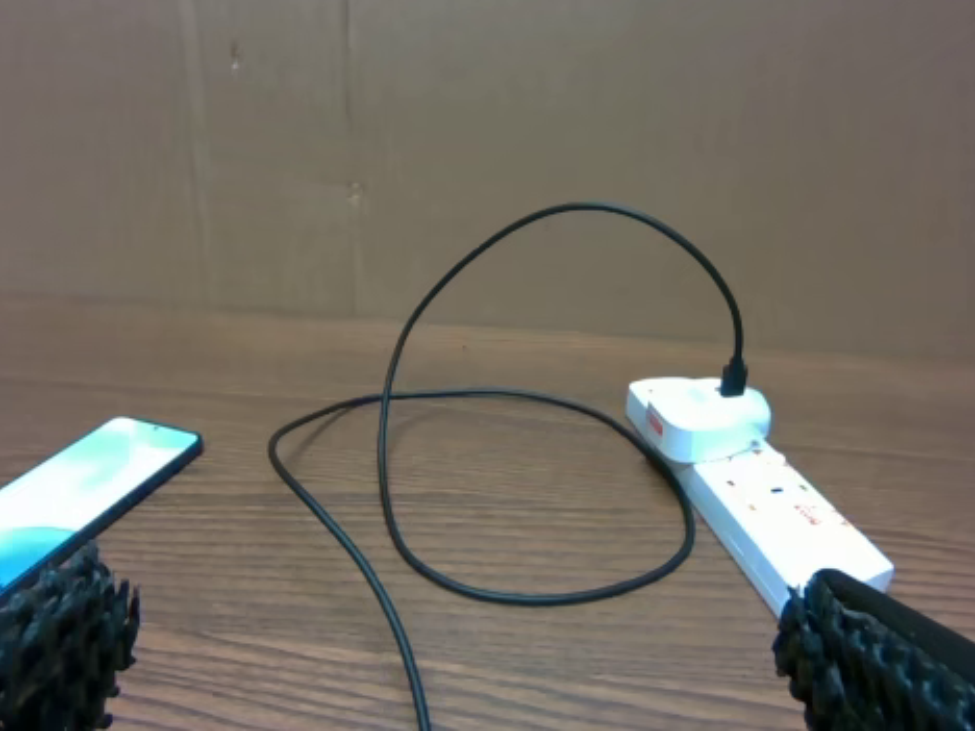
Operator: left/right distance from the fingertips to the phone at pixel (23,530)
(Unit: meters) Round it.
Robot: 0.24 meters left
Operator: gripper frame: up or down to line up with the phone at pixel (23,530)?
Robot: down
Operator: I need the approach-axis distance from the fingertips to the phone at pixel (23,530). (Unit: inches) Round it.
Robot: 8 inches
